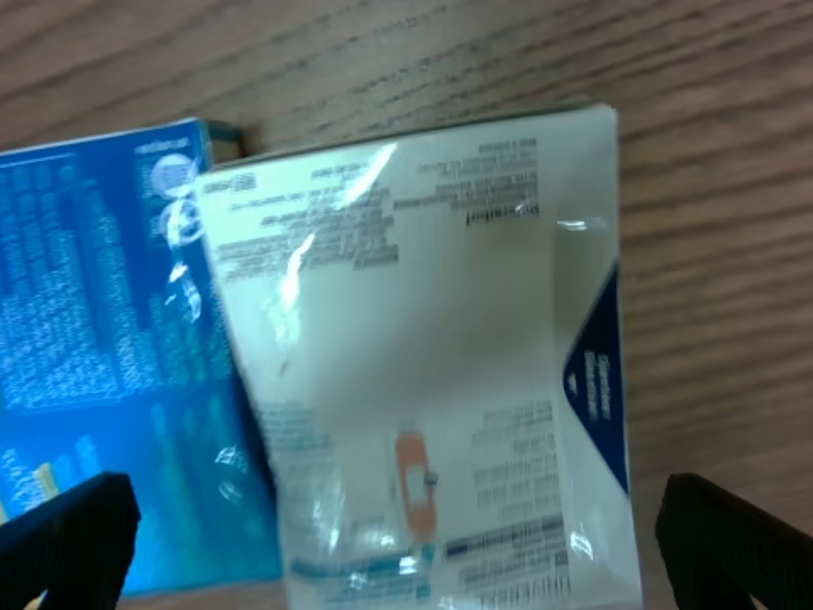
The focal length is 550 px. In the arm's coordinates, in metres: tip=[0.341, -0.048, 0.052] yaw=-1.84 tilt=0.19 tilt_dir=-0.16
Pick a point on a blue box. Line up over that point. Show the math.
Blue box: pixel (34, 248)
Spot straight below the gripper: (391, 456)
Error right in the picture ≈ -0.077 m
Error up in the picture ≈ 0.040 m
Picture right, in the arm's axes = (cos(yaw), sin(yaw)) = (cos(-1.84), sin(-1.84)) = (-0.266, -0.964)
Picture up, in the arm's axes = (-sin(yaw), cos(yaw)) = (0.964, -0.266)
Move = error right · picture right + error up · picture up = -0.077 · (-0.266, -0.964) + 0.040 · (0.964, -0.266) = (0.059, 0.064) m
Target = tip + move = (0.341, -0.048) + (0.059, 0.064) = (0.400, 0.016) m
Distance to move = √(0.059² + 0.064²) = 0.087 m
Already lined up (within 0.02 m)? 0.087 ≥ 0.02, so no
